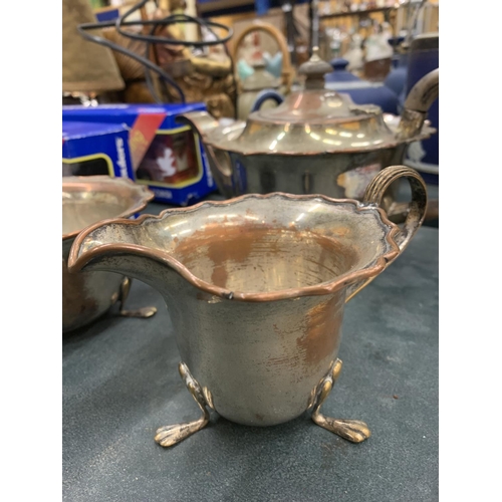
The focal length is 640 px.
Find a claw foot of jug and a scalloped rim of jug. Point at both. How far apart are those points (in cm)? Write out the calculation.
Claw foot of jug: at (337, 424), depth ≈ 27.1 cm
Scalloped rim of jug: at (237, 294), depth ≈ 21.0 cm
Gap in the image plane ≈ 7.2 cm
Depth gap = 27.1 - 21.0 = 6.1 cm
Distance = √(gap in the image plane² + depth gap²) = √(7.2² + 6.1²) = 9.4 cm
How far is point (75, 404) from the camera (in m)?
0.298
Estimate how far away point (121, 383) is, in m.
0.310
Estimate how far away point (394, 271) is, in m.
0.406
